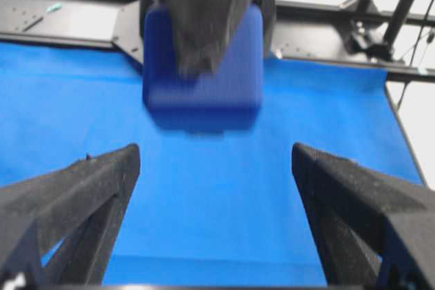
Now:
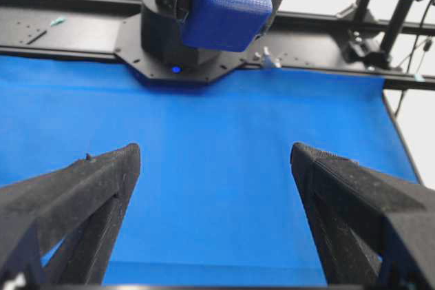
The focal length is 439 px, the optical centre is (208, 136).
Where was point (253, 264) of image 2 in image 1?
[251, 259]
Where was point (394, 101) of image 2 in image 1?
[397, 94]
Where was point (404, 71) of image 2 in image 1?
[407, 64]
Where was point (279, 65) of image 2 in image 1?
[280, 56]
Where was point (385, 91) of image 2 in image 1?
[387, 83]
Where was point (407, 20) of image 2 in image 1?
[411, 11]
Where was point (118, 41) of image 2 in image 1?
[116, 29]
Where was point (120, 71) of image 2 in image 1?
[118, 60]
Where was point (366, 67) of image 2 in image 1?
[369, 58]
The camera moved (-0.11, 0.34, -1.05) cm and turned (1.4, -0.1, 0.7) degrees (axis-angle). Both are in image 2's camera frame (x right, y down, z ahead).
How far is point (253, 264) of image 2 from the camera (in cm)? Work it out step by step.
Same point in image 1: (251, 259)
Lens distortion: small
Corrected for the turn = (251, 259) rotated by (-1.4, 0.1, -0.7) degrees = (254, 270)
Disparity in y = 270 - 264 = 6 px, too small to triangulate
Depth by eye ~ 45.1 cm
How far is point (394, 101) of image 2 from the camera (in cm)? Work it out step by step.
Same point in image 1: (397, 94)
Lens distortion: small
Corrected for the turn = (397, 94) rotated by (-1.4, 0.1, -0.7) degrees = (397, 102)
Disparity in x = 397 - 394 = 3 px, too small to triangulate
Depth by eye ~ 66.2 cm
